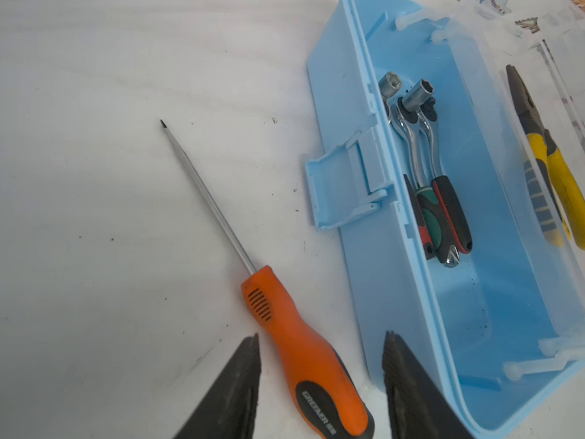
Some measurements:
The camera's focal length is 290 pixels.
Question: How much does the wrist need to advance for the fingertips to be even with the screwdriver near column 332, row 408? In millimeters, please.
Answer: In the pointing direction, the distance still to close between the jaws and the screwdriver near column 332, row 408 is 22 mm.

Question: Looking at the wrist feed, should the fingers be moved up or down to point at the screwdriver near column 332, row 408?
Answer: The gripper, to aim squarely at the screwdriver near column 332, row 408, must move in the image down.

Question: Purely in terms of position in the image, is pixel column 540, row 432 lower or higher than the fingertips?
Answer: In the image, pixel column 540, row 432 appears lower than the fingertips.

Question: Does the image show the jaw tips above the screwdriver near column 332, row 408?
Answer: Yes.

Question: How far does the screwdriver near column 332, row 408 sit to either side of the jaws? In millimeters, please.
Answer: The lateral offset of the screwdriver near column 332, row 408 from the gripper fingertips is 5 mm to the right.

